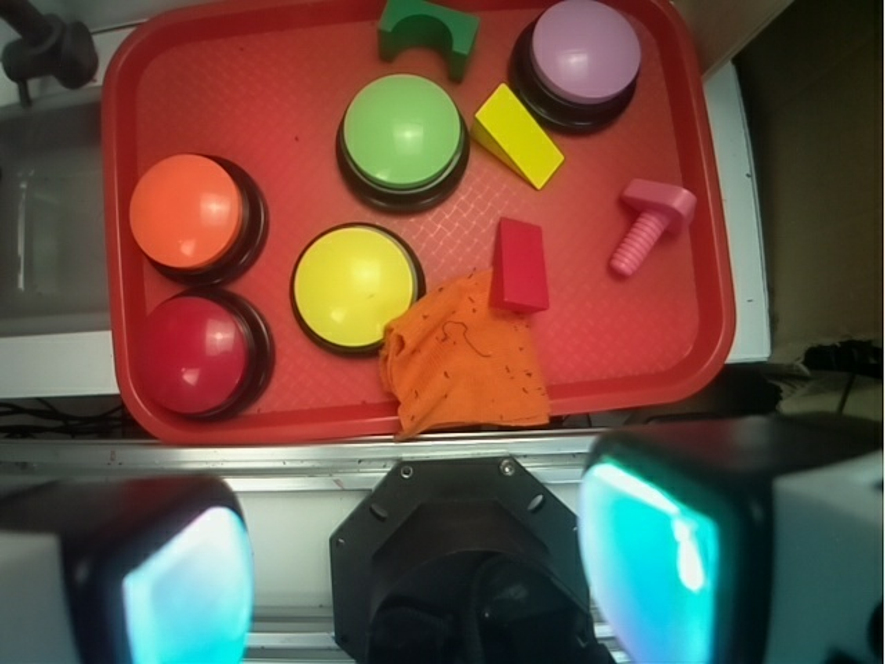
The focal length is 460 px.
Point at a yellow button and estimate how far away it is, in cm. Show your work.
Location: (353, 284)
Edge pixels: (310, 336), (394, 235)
Size in pixels = √((394 - 310)² + (336 - 235)²) = 131 px
Real size ≈ 7.9 cm
Distance from the camera = focal length · real size / size in pixels = 460 · 7.9 / 131 = 27.7 cm
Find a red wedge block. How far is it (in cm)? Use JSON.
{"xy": [522, 264], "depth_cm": 28.4}
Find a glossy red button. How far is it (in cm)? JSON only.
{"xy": [195, 353], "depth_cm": 26.2}
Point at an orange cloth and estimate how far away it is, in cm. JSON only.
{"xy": [463, 357], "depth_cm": 27.3}
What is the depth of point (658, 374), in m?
0.300
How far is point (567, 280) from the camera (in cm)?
30.4
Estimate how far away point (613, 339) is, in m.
0.303
